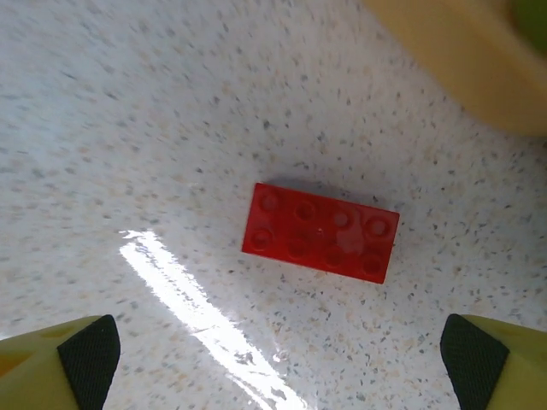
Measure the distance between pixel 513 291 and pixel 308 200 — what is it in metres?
0.11

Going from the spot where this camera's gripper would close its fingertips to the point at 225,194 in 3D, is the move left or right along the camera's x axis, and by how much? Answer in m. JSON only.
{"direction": "left", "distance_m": 0.026}

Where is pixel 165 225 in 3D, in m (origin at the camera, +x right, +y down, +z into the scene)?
(-0.055, 0.008, 0.169)

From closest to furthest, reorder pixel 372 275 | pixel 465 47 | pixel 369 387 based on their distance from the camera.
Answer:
pixel 465 47 < pixel 372 275 < pixel 369 387

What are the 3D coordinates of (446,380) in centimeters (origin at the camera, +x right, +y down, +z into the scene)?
(8.3, 8.3, 16.0)

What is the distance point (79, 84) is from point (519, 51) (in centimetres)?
18.7

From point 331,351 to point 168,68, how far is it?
16.2 cm

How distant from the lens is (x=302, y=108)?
0.16 m

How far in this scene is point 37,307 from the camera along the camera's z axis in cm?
17.7

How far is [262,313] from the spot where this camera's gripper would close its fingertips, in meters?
0.08

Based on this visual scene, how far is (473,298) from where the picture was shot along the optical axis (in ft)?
0.52

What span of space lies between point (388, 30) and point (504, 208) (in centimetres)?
10.0

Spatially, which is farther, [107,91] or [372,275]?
[107,91]

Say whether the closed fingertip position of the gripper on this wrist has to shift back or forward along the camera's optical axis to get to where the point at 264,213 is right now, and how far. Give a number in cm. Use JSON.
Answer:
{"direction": "forward", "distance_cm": 5.2}

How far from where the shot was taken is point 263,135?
163 mm

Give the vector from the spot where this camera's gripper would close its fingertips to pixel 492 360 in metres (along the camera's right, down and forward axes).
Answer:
(0.046, -0.001, -0.021)

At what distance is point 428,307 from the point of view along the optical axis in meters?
0.16

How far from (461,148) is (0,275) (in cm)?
24.5

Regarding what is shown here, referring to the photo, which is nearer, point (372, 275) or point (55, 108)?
point (372, 275)

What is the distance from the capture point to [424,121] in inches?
6.17

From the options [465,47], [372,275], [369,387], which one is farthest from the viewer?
[369,387]

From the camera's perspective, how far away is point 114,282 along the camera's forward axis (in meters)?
0.17

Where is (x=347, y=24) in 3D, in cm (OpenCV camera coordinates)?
(3.5, -8.8, 15.8)

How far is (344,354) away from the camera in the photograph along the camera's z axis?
164 millimetres

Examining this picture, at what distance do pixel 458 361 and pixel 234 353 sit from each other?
112 millimetres

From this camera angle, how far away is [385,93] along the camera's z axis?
0.517 ft
